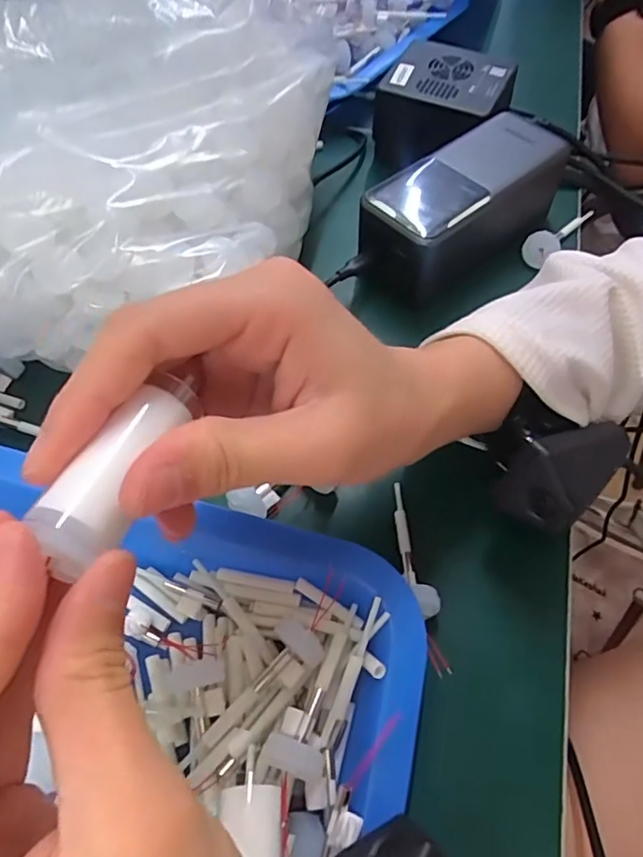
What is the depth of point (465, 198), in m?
0.302
